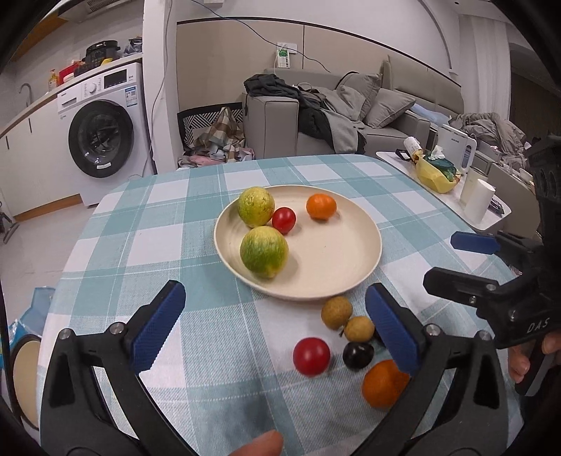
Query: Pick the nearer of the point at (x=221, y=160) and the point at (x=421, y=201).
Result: the point at (x=421, y=201)
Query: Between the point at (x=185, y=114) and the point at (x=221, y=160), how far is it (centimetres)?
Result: about 60.8 cm
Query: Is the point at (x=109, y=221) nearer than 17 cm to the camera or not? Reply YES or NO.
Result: NO
